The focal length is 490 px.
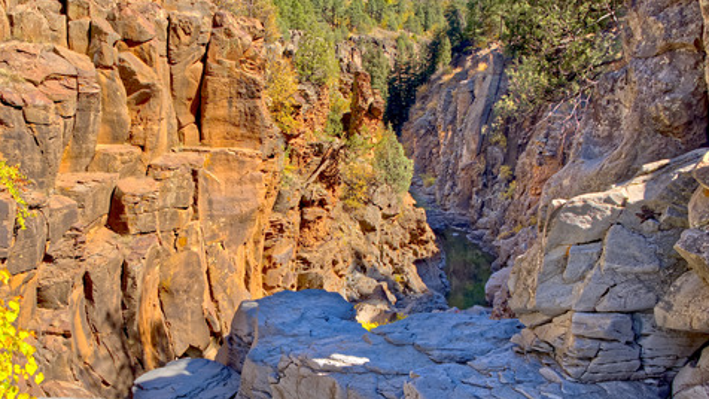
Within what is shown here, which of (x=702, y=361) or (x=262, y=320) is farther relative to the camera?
(x=262, y=320)

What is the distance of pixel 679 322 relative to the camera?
5.82 meters

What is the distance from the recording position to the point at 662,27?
722 centimetres

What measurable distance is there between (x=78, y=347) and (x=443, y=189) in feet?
153

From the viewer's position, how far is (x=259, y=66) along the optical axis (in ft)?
53.0

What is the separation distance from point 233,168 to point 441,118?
44.7 metres

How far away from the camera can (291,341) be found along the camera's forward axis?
33.7 feet

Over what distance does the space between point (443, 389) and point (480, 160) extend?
138ft

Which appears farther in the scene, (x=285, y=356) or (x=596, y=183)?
(x=285, y=356)

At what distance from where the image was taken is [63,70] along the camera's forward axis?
35.8 ft

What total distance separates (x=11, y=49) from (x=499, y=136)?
34.2 metres

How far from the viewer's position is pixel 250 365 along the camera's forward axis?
31.7 feet

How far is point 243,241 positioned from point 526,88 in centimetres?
1118

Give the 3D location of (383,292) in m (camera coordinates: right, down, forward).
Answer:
(1.33, 4.77, 25.32)

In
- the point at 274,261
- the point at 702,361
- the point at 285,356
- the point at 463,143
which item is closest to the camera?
the point at 702,361

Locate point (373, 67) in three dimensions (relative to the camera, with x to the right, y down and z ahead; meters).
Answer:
(1.56, -13.55, 51.97)

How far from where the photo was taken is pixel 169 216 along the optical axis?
1305 centimetres

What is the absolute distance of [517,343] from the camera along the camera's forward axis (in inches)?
307

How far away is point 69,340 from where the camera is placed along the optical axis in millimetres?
9790

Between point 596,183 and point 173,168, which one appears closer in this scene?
point 596,183

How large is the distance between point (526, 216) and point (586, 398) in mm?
20580

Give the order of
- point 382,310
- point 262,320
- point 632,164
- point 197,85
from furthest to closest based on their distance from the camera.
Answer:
point 382,310, point 197,85, point 262,320, point 632,164

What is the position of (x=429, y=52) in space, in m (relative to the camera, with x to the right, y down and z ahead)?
(9.43, -19.36, 67.95)
